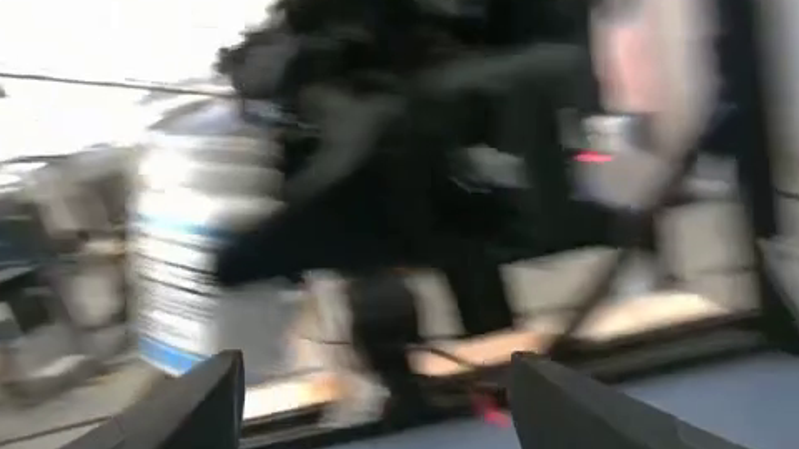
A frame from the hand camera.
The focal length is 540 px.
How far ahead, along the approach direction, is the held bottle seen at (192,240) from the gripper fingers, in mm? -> 70 mm
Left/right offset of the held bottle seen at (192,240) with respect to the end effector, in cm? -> Left by 5.4 cm
